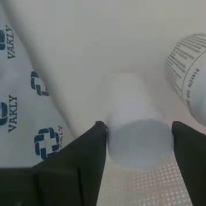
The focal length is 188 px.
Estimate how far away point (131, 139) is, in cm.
9.3
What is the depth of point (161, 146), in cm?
9.4
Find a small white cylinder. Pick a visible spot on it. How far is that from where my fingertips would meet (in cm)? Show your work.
Where the fingertips would meet: pixel (137, 135), depth: about 10.9 cm
Small white cylinder: pixel (138, 128), depth: about 9.1 cm
Ahead = object depth - fingertip depth = 9.1 - 10.9 = -1.8 cm
Right of the fingertips: about -0.1 cm
Down from the fingertips: about -0.6 cm
Total distance = sqrt(ahead^2 + right^2 + down^2) = sqrt((-1.8)^2 + (-0.1)^2 + (-0.6)^2) = 1.9 cm
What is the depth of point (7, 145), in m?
0.112
